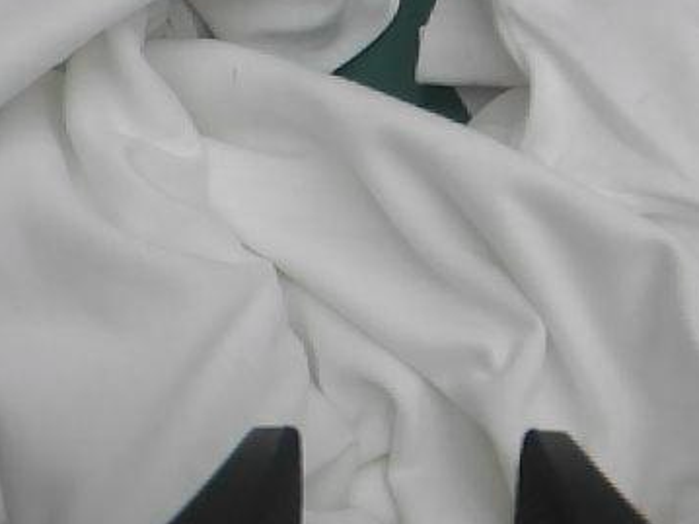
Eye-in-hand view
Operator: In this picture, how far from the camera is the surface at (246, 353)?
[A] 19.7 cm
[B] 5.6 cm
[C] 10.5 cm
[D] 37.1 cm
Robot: A
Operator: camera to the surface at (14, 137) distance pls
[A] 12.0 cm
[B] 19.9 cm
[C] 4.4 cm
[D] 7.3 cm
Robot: B
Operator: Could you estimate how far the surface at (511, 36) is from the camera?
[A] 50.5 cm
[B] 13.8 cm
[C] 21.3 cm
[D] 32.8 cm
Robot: C
